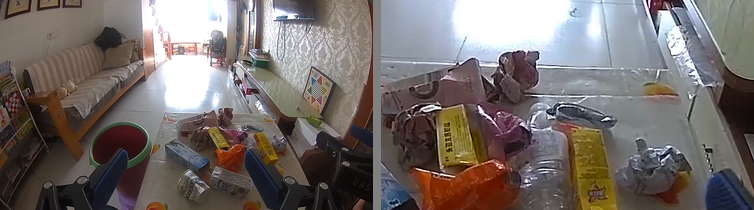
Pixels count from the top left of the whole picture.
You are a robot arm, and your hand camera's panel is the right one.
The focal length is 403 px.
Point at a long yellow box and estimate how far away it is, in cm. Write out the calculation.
Location: (593, 185)
Edge pixels: (572, 189), (615, 187)
Span in pixels = sqrt((615 - 572)^2 + (189 - 187)^2) = 43 px
True span: about 4.3 cm
Distance = focal length * true span / span in pixels = 403 * 4.3 / 43 = 40.3 cm
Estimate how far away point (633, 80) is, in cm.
64.1
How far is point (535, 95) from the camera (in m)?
0.612
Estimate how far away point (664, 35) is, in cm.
137.9
